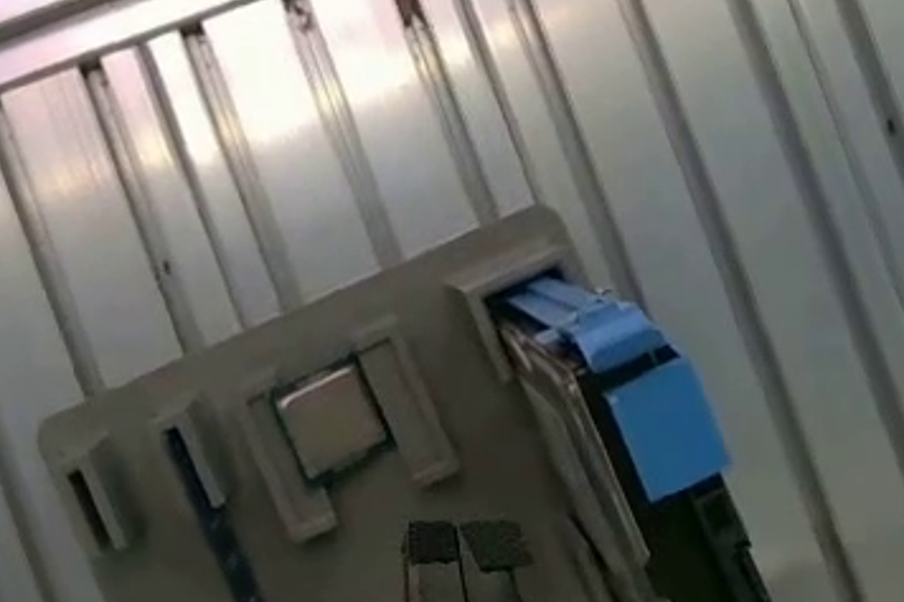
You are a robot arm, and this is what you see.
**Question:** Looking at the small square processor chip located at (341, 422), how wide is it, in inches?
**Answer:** 1.2

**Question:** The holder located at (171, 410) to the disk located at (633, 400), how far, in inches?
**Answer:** 7.4

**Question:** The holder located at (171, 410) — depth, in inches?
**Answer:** 13.8

